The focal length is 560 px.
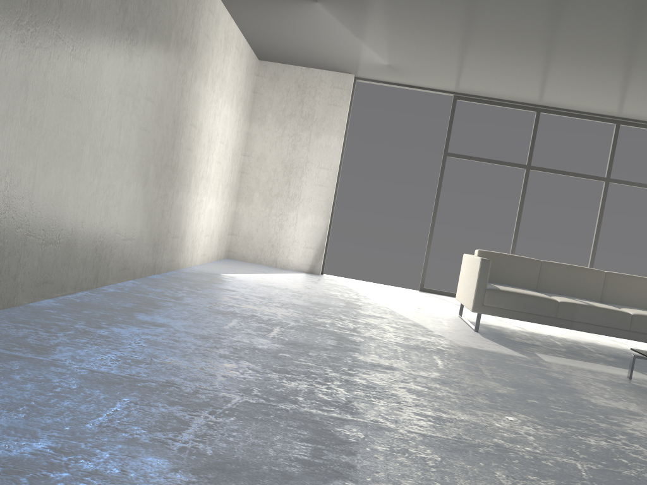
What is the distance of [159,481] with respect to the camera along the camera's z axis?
52.6 inches

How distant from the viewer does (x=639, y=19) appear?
407cm

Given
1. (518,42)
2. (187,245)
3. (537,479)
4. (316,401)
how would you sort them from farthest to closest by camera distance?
(187,245) > (518,42) > (316,401) > (537,479)

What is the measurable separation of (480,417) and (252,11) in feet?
14.3

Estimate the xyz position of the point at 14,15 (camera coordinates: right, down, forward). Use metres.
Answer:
(-1.33, -0.98, 2.41)

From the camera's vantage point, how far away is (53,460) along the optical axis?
1.35 m

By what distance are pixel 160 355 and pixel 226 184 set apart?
4.23 metres

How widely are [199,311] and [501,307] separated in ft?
7.87

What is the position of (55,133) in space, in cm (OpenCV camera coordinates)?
(-137, -56, 287)

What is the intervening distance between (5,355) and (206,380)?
2.39 feet

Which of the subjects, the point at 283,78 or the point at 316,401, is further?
the point at 283,78

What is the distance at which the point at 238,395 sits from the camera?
204cm

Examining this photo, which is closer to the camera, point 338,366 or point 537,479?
point 537,479

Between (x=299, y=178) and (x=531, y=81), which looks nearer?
(x=531, y=81)

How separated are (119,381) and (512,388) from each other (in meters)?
1.90

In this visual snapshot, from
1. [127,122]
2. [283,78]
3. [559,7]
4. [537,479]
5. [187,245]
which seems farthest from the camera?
[283,78]

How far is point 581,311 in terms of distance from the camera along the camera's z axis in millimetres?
4412

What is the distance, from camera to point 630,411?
278cm

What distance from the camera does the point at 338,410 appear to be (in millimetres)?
2061

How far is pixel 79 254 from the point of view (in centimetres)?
333

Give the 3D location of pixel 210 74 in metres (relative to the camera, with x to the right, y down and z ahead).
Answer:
(-1.04, -1.56, 5.18)

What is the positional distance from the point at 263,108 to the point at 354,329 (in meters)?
4.05

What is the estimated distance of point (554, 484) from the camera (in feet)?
5.64
